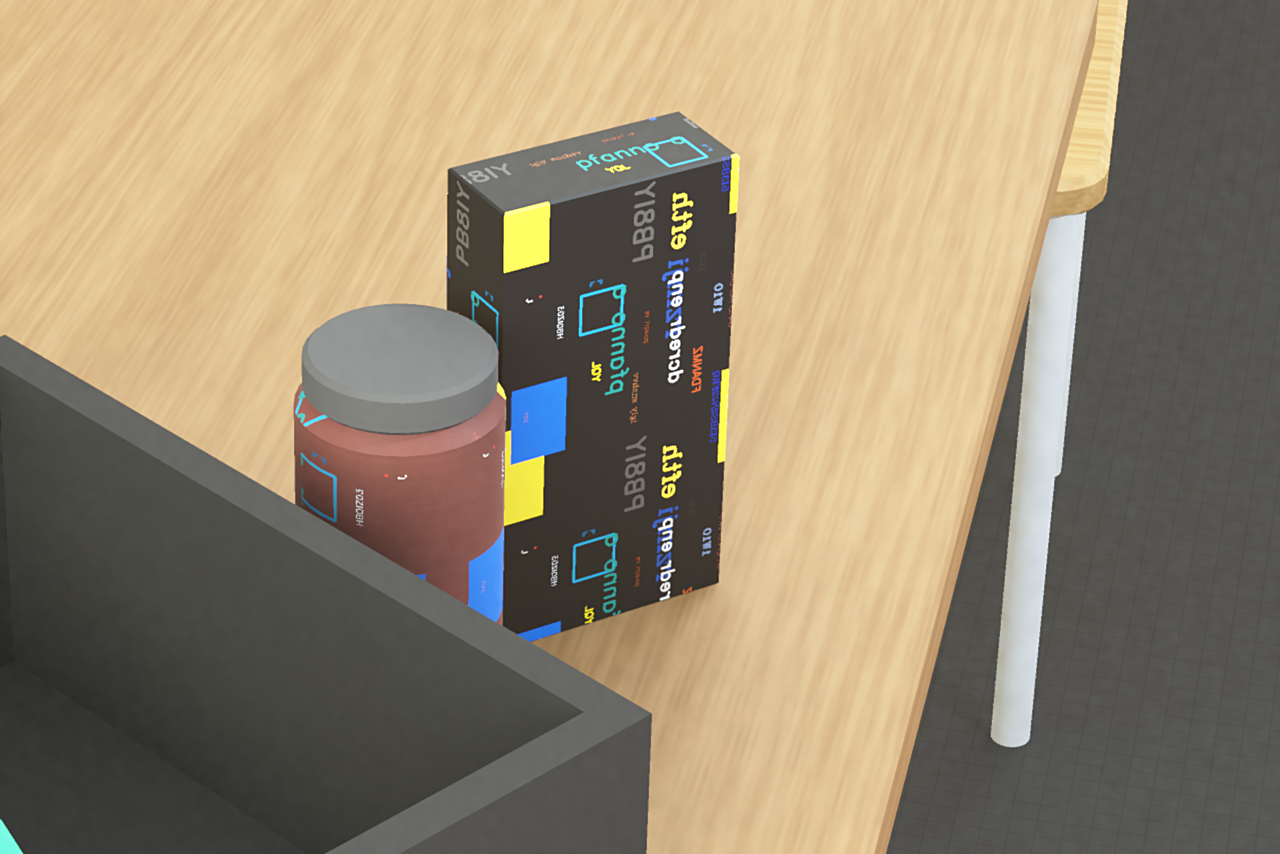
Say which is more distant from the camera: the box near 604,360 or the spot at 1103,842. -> spot at 1103,842
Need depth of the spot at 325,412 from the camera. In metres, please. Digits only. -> 1.33
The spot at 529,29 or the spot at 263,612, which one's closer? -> spot at 263,612
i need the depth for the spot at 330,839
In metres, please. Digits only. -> 1.31
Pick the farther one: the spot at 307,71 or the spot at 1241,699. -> spot at 1241,699
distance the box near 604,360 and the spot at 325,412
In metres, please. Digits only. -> 0.11
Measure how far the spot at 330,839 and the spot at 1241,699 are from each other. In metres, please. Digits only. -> 1.83
